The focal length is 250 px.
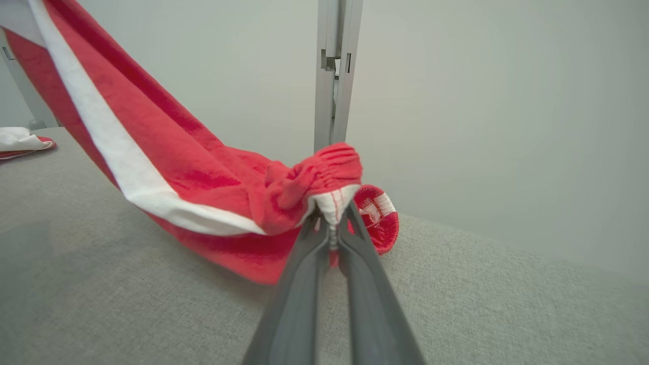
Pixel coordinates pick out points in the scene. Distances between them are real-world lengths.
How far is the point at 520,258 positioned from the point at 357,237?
0.888ft

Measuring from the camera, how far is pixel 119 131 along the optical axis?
0.140 m

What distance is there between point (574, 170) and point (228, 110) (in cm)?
74.5

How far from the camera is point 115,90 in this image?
143 millimetres

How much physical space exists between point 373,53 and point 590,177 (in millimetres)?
461

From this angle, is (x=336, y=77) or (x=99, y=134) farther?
(x=336, y=77)

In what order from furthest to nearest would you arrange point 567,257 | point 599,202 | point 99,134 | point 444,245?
point 567,257, point 599,202, point 444,245, point 99,134

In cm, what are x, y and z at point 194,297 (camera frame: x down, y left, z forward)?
(8.7, 9.6, 18.3)

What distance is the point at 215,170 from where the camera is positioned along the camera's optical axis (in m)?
0.154

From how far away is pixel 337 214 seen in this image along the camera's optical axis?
84 millimetres

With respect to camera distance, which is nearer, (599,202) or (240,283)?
(240,283)

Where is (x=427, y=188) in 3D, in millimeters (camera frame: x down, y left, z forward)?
(19, -231, 560)

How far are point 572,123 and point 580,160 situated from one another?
75mm

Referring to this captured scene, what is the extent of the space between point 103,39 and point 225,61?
1.565ft

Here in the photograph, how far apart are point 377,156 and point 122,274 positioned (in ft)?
1.581

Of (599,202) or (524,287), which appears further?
(599,202)

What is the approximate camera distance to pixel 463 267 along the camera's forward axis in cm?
23.7

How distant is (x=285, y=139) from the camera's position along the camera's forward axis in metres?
0.624

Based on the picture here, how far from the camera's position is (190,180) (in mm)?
150

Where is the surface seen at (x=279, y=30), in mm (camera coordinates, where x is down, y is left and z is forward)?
(-301, 90, 502)

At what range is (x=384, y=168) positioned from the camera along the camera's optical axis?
571mm

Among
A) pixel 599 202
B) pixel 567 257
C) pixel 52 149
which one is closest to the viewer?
pixel 52 149

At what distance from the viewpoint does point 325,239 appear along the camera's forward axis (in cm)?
8.0
